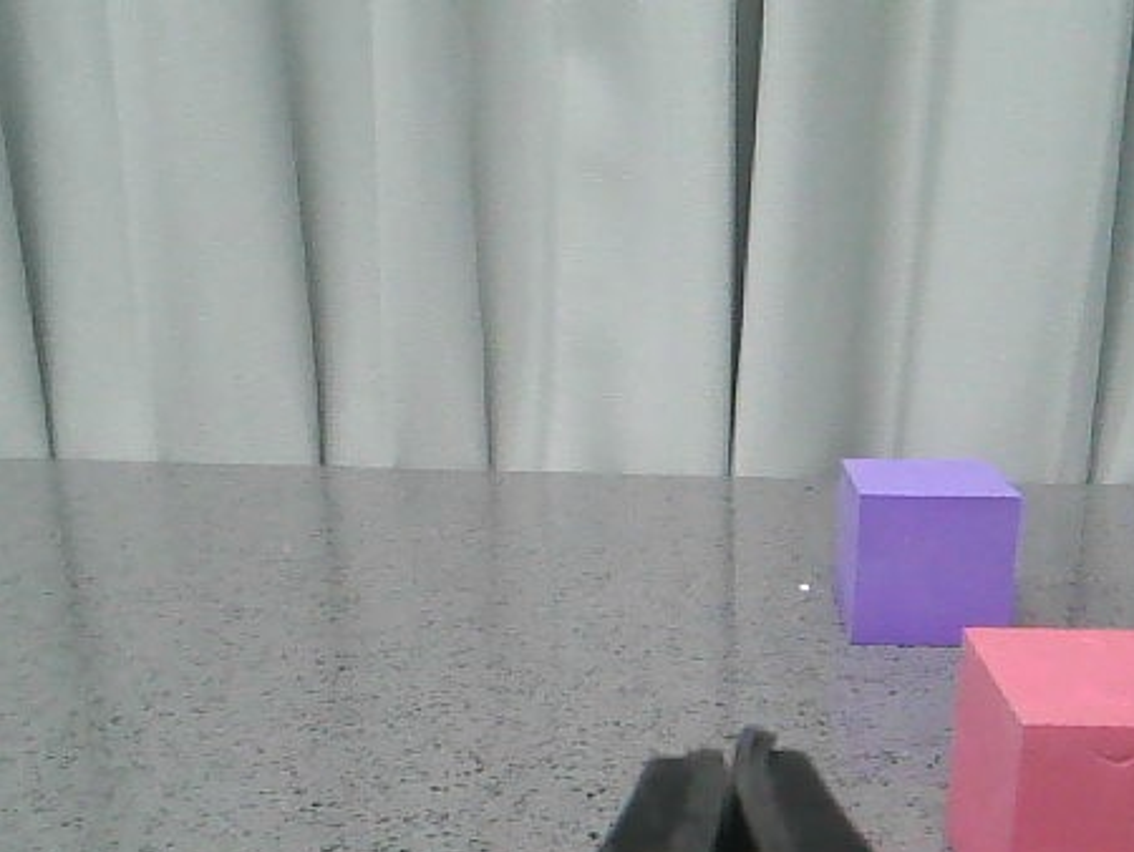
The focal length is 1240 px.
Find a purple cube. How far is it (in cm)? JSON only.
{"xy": [928, 530], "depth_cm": 46.3}
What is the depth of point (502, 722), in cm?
40.3
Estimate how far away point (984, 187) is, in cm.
66.2
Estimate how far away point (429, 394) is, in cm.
70.3
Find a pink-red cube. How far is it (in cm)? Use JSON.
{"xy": [1117, 757], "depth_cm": 27.2}
